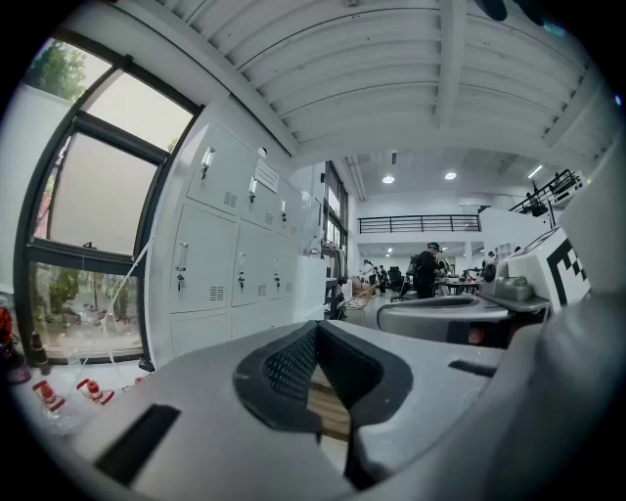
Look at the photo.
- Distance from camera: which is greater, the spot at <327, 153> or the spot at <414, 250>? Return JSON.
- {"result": "spot at <414, 250>"}
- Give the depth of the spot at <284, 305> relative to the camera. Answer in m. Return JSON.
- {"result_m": 1.05}
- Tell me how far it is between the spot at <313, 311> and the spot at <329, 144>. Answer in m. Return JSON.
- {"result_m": 1.98}
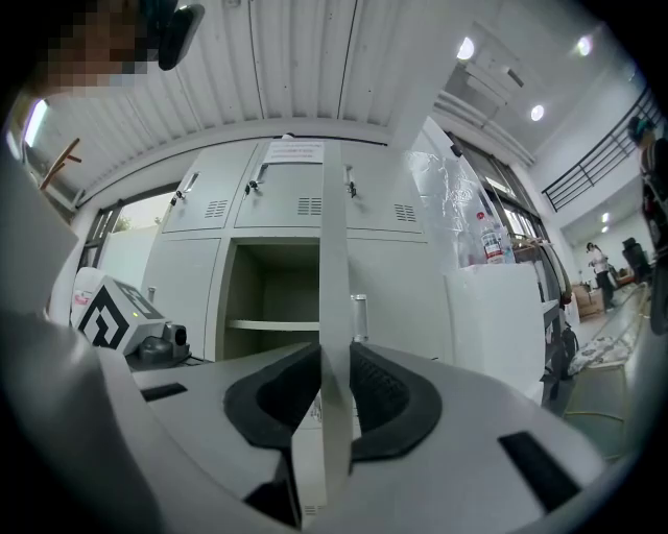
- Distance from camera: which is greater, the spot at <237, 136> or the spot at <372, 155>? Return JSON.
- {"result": "spot at <237, 136>"}
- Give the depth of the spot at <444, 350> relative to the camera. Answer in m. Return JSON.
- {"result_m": 0.33}
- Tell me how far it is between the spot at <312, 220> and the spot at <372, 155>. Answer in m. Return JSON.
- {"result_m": 0.39}
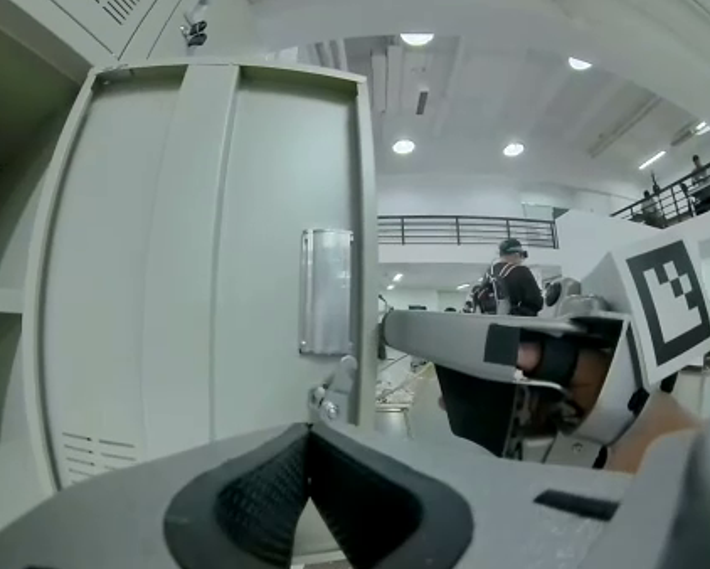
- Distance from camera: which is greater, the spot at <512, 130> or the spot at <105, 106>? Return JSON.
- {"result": "spot at <512, 130>"}
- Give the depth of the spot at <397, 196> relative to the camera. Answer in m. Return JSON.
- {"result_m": 6.44}
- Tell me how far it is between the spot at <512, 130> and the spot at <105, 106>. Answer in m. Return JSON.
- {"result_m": 6.63}
